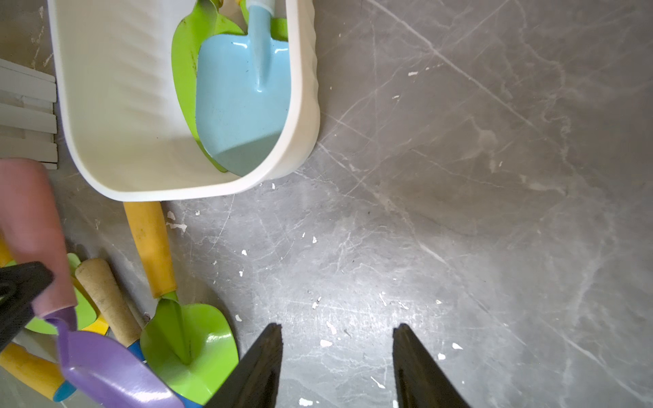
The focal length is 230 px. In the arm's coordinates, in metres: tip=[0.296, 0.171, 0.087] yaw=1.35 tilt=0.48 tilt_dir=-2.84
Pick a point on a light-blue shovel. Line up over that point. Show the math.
Light-blue shovel: pixel (240, 105)
Going straight down, the gripper lands at: (361, 271)
Gap right in the picture ≈ -0.084 m
Gap up in the picture ≈ 0.113 m
Picture right, in the arm's axes = (cos(yaw), sin(yaw)) = (cos(1.35), sin(1.35)) = (0.219, 0.976)
Picture up, in the arm's axes = (-sin(yaw), cos(yaw)) = (-0.976, 0.219)
Move = gap right * picture right + gap up * picture up = -0.084 * (0.219, 0.976) + 0.113 * (-0.976, 0.219) = (-0.129, -0.057) m
New position = tip + move = (0.296, 0.171) + (-0.129, -0.057) = (0.167, 0.114) m
Length of the move = sqrt((-0.129)^2 + (-0.057)^2) = 0.141 m
Lined up before moving (within 0.02 m)? 0.141 >= 0.02, so no
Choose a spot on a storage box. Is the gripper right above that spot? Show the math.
Storage box: pixel (117, 141)
Going straight down, the gripper lands at: (361, 271)
Gap right in the picture ≈ -0.172 m
Gap up in the picture ≈ 0.089 m
Picture right, in the arm's axes = (cos(yaw), sin(yaw)) = (cos(1.35), sin(1.35)) = (0.219, 0.976)
Picture up, in the arm's axes = (-sin(yaw), cos(yaw)) = (-0.976, 0.219)
Move = gap right * picture right + gap up * picture up = -0.172 * (0.219, 0.976) + 0.089 * (-0.976, 0.219) = (-0.125, -0.148) m
New position = tip + move = (0.296, 0.171) + (-0.125, -0.148) = (0.171, 0.023) m
Length of the move = sqrt((-0.125)^2 + (-0.148)^2) = 0.194 m
Lined up (within 0.02 m)? 0.194 >= 0.02, so no
